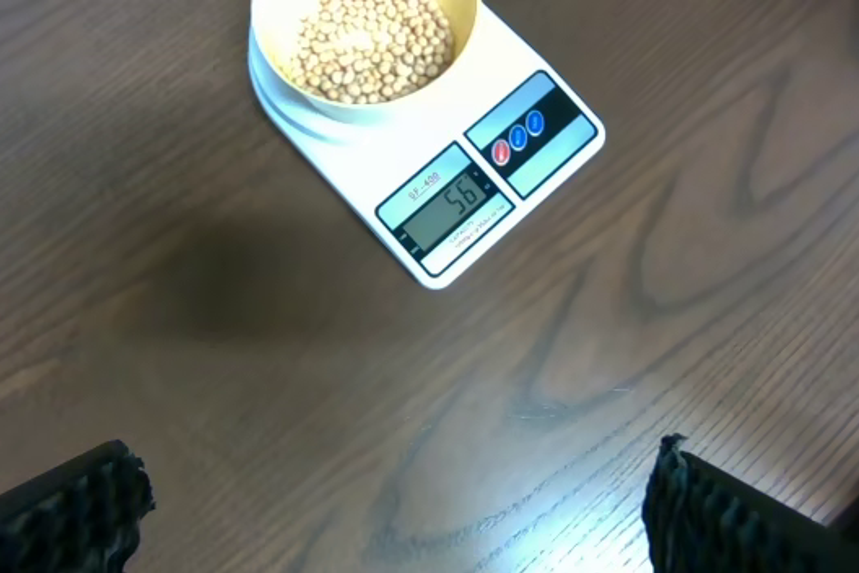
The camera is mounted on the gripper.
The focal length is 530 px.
Robot, how far forward along the tool axis is the scale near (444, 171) from your fingertips, in inches? No need to be exact. Reply in plain English. Approx. 10in.
sideways move needed to align with the scale, in inches? No need to be exact. Reply in plain English. About 1in right.
